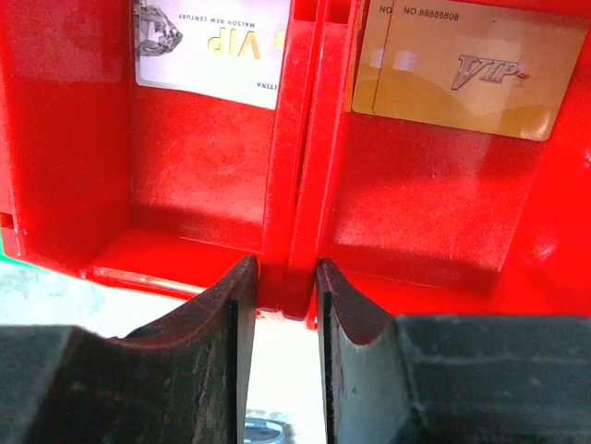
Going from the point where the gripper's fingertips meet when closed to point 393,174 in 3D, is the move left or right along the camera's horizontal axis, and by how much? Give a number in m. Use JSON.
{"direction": "right", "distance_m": 0.052}

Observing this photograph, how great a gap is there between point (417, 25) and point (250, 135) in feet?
0.32

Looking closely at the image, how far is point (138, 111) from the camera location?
20.0 centimetres

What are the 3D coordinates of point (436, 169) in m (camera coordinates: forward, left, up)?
(0.189, -0.070, 0.026)

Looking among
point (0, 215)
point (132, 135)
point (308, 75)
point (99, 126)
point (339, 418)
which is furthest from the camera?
point (132, 135)

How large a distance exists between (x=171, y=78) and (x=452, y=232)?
173 mm

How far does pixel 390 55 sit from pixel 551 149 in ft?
0.30

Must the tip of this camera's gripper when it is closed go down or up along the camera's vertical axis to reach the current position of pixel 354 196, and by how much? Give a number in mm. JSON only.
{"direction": "up", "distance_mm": 29}

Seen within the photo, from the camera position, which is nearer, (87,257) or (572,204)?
(572,204)

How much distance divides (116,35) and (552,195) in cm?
22.8

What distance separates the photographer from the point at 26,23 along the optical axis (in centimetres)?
13.7

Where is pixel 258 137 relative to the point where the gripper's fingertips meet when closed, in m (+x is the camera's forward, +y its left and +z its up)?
(0.046, 0.021, 0.061)

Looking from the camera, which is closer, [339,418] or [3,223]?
[339,418]

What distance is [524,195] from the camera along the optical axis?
187 millimetres

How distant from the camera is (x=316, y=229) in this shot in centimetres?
13.3

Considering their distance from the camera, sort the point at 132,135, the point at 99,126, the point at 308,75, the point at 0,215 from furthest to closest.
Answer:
the point at 132,135
the point at 99,126
the point at 0,215
the point at 308,75

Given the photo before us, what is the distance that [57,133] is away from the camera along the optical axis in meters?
0.16

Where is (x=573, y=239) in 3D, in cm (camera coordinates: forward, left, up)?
(16.1, -12.2, -0.9)

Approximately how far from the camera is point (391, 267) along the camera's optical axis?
21.0 centimetres

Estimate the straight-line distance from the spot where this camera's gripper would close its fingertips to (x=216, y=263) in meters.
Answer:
0.07

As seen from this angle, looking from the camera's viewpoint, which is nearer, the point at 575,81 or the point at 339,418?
the point at 339,418

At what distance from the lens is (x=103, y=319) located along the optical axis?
261mm

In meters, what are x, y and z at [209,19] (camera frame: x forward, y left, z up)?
(0.179, 0.046, 0.099)

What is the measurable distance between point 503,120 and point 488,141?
12mm

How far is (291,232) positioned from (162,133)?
4.46 inches

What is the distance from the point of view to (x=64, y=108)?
0.526ft

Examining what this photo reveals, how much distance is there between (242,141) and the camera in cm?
19.8
